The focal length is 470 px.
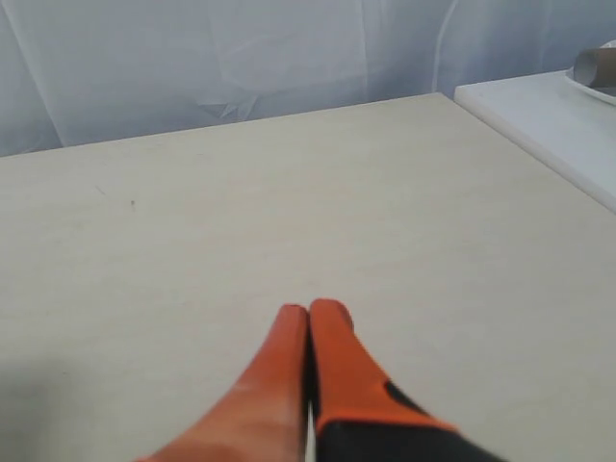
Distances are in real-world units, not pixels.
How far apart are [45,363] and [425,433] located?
354mm

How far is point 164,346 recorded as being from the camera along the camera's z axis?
0.351m

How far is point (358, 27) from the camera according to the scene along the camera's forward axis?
719mm

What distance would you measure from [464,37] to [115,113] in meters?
0.555

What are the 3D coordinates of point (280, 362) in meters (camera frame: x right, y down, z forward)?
(-0.005, 0.027, 0.087)

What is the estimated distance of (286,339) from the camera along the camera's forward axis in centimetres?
9.5

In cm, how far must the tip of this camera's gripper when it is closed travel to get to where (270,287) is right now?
28.0

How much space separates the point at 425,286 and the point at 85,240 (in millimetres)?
326

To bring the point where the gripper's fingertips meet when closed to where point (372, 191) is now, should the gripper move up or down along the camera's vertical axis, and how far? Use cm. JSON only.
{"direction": "up", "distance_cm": 5.7}

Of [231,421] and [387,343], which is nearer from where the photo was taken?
[231,421]

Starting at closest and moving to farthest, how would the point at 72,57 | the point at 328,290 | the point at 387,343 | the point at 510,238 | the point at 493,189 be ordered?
the point at 387,343 < the point at 328,290 < the point at 510,238 < the point at 493,189 < the point at 72,57

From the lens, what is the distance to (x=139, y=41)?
67.3cm

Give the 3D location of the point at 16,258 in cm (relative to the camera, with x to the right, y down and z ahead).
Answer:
(-27.2, 4.3, 45.0)

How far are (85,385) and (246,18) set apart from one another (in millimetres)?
536

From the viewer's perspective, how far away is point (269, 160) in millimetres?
588

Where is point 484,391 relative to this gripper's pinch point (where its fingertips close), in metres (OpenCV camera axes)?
(0.112, 0.081, 0.186)

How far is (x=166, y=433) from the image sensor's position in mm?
293

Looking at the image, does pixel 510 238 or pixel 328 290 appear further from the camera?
pixel 510 238

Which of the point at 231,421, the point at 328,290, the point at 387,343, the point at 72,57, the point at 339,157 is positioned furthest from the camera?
the point at 72,57

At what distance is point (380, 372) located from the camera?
0.084m

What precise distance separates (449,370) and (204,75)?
0.561m

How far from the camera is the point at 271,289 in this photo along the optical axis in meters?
0.394

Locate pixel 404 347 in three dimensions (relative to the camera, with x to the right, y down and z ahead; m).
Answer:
(0.069, 0.096, 0.337)

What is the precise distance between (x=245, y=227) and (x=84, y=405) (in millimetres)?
210

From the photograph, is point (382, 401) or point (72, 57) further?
point (72, 57)

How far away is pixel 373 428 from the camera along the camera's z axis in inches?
2.60

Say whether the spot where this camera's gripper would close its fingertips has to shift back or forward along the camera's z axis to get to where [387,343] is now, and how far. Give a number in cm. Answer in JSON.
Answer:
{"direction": "forward", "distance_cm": 22.1}
